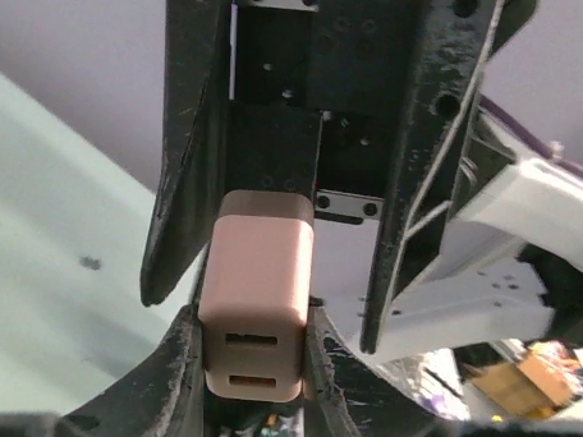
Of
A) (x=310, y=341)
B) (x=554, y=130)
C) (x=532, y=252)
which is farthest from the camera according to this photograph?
(x=554, y=130)

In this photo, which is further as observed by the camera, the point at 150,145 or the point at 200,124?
the point at 150,145

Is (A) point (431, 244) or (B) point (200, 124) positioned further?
(A) point (431, 244)

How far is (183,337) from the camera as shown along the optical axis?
0.372 feet

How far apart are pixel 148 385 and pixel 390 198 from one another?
111 mm

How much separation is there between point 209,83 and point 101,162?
520mm

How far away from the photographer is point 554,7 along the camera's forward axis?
610 millimetres

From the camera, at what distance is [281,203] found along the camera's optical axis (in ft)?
0.487

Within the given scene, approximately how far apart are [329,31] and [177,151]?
2.80 inches

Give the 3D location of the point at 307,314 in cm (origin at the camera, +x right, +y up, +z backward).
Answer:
(0.4, -2.3, -13.0)

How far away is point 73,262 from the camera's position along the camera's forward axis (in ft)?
1.730

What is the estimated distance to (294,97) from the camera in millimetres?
217

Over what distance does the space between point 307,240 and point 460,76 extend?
0.081 metres

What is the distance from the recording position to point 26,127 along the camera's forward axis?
1.971 ft

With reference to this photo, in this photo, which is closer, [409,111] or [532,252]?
[409,111]

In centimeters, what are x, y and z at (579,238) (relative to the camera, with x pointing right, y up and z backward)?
(20.8, -1.5, -40.6)

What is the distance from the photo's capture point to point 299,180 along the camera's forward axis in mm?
219

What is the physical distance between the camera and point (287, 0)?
20.6 cm

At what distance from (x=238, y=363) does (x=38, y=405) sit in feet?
1.145

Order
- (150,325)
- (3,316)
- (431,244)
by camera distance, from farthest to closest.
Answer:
(150,325), (3,316), (431,244)

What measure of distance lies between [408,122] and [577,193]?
0.250 metres

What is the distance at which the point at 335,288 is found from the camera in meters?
0.859

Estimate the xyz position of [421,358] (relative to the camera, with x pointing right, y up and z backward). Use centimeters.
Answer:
(20.6, -22.4, -87.5)
